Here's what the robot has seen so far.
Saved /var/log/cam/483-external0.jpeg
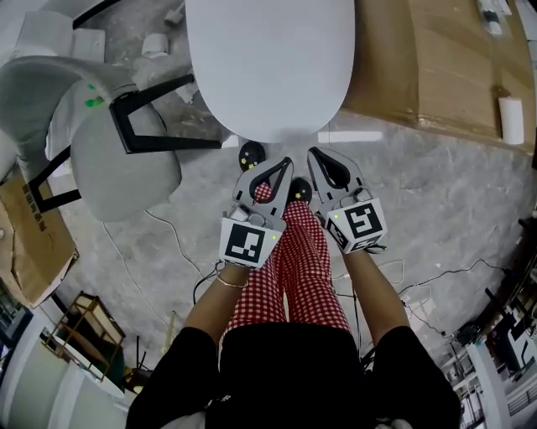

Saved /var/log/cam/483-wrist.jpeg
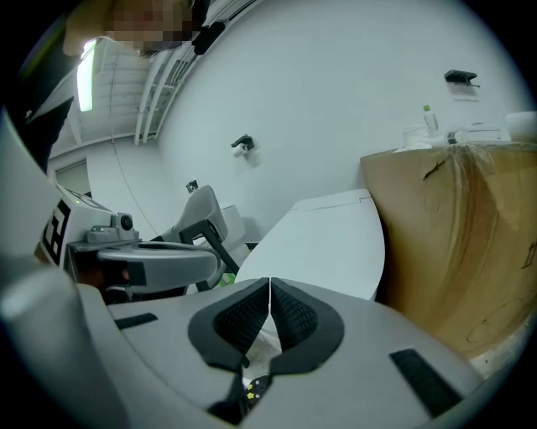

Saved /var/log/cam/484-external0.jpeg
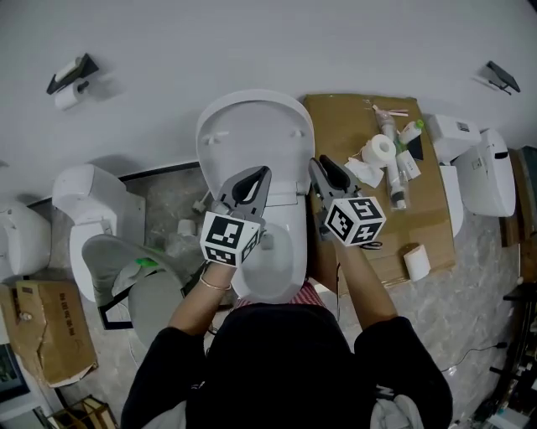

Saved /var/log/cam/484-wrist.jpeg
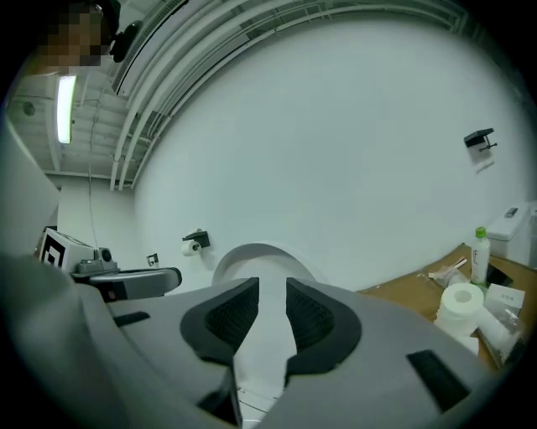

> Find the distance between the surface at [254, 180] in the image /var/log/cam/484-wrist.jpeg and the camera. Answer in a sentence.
The surface at [254, 180] in the image /var/log/cam/484-wrist.jpeg is at a depth of 0.599 metres.
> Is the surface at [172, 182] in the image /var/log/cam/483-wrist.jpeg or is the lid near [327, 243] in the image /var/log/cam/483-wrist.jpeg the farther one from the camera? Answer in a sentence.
Between the surface at [172, 182] in the image /var/log/cam/483-wrist.jpeg and the lid near [327, 243] in the image /var/log/cam/483-wrist.jpeg, the more distant from the lens is the surface at [172, 182] in the image /var/log/cam/483-wrist.jpeg.
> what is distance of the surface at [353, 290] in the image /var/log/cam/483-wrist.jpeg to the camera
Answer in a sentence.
The surface at [353, 290] in the image /var/log/cam/483-wrist.jpeg appears at a camera distance of 0.161 metres.
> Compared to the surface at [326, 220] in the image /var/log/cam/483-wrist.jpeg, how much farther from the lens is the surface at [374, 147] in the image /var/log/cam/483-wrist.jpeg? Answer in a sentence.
Seen from the camera, the surface at [374, 147] in the image /var/log/cam/483-wrist.jpeg lies further off than the surface at [326, 220] in the image /var/log/cam/483-wrist.jpeg by about 0.160 metres.
